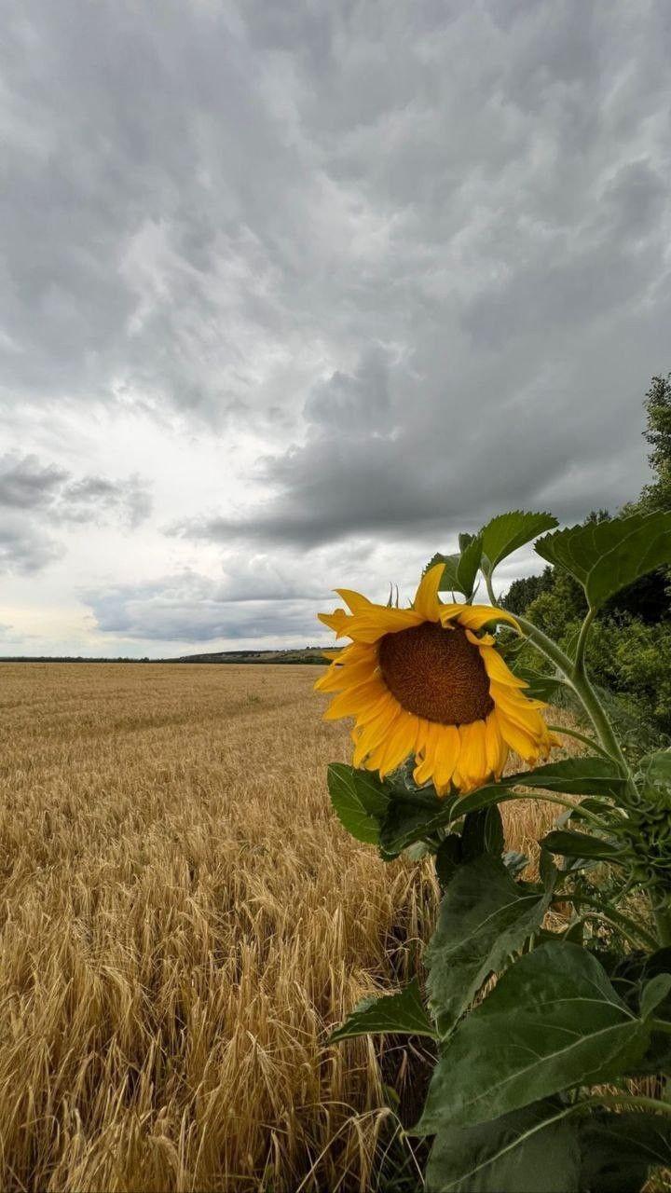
**How far is the brown seed disc from me, looking through this camera?
A) 49.9 centimeters
B) 27.8 centimeters**
A

**How far does the sunflower at pixel (430, 690) sit from point (412, 680) in cm?**
1.5 centimeters.

**Straight-line distance, the brown seed disc at pixel (436, 674) to the yellow petal at pixel (380, 623)?
A) 22.0 centimeters
B) 5.6 centimeters
C) 11.1 centimeters
D) 2.9 centimeters**
B

**What distance is the sunflower from the camera at?
A) 51.1 centimeters
B) 100.7 centimeters**
A

**Checking: how far is point (546, 986) from my camera right now?
A) 11.9 centimeters
B) 22.9 centimeters
C) 44.0 centimeters**
C

**What's the distance to the yellow petal at pixel (380, 623) from the camera position?
A) 49.4 centimeters
B) 29.9 centimeters
C) 18.1 centimeters**
A

